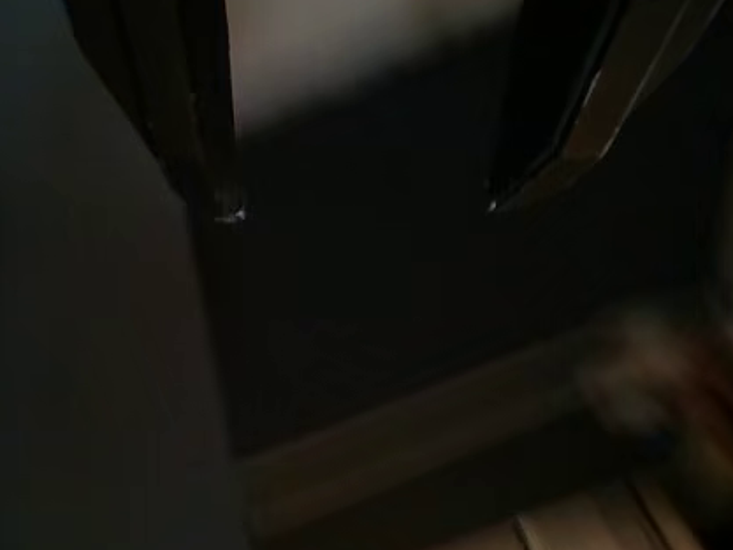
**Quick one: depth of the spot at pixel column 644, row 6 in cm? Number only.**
7

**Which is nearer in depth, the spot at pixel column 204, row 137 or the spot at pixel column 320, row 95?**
spot at pixel column 204, row 137

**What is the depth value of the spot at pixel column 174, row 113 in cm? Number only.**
8

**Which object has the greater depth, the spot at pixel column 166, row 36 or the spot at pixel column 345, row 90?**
spot at pixel column 345, row 90

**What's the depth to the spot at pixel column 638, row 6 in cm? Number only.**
7

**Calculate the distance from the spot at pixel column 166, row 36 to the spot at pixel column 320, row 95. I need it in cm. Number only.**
81

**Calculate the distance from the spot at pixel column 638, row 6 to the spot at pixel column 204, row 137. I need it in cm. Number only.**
5

